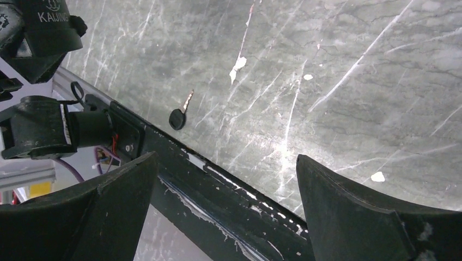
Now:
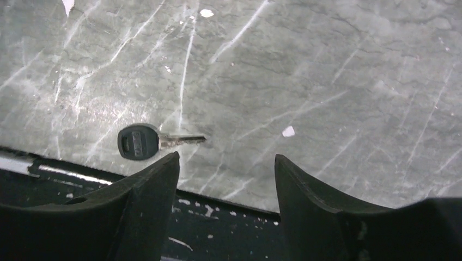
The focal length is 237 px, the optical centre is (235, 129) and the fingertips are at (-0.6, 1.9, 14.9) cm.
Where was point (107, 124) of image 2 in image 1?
[241, 147]
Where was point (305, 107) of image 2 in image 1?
[396, 155]
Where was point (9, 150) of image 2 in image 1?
[198, 155]
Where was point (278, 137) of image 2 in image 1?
[366, 180]
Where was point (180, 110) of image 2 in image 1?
[285, 144]
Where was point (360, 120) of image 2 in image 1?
out of view
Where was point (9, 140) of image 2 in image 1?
[198, 149]
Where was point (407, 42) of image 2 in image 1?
out of view
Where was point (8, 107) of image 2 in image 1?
[201, 131]
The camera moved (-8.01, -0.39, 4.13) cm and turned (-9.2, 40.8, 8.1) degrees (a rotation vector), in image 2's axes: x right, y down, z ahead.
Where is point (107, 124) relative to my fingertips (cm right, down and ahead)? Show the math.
Same point in image 1: (241, 147)
Lens distortion: small
With the camera's turn undone = (241, 147) rotated by (9.2, -40.8, -8.1) degrees = (41, 120)
Disparity in x = 41 - 107 = -66 px
Pixels from centre = 41 - 235 = -194 px
Depth = (focal length × move right - pixels from centre × move ahead) / disparity = (237 × (-8.01) - (-194) × 4.13) / (-66) = (-1898.37 - (-801.22)) / (-66) = -1097.15 / (-66) = 16.6 cm
Right of the camera = (x - centre x) × depth / focal length = (107 - 235) × 16.6 / 237 = -9.0 cm
Down from the camera = (y - centre y) × depth / focal length = (124 - 129) × 16.6 / 237 = -0.4 cm
Offset = (right, down, depth) - fingertips = (-9.0, -0.4, 16.6) - (-0.6, 1.9, 14.9) = (-8.4, -2.3, 1.7) cm
If I closed now, would that point be between the fingertips? no
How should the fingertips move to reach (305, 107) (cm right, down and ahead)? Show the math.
Same point in image 1: (396, 155)
Lens distortion: small
With the camera's turn undone = (396, 155) rotated by (9.2, -40.8, -8.1) degrees = (207, 106)
Disparity in x = 207 - 305 = -98 px
Pixels from centre = 207 - 235 = -28 px
Depth = (focal length × move right - pixels from centre × move ahead) / disparity = (237 × (-8.01) - (-28) × 4.13) / (-98) = (-1898.37 - (-115.64)) / (-98) = -1782.73 / (-98) = 18.2 cm
Right of the camera = (x - centre x) × depth / focal length = (305 - 235) × 18.2 / 237 = 5.4 cm
Down from the camera = (y - centre y) × depth / focal length = (107 - 129) × 18.2 / 237 = -1.7 cm
Offset = (right, down, depth) - fingertips = (5.4, -1.7, 18.2) - (-0.6, 1.9, 14.9) = (6.0, -3.6, 3.3) cm
If I closed now, would that point be between the fingertips? no
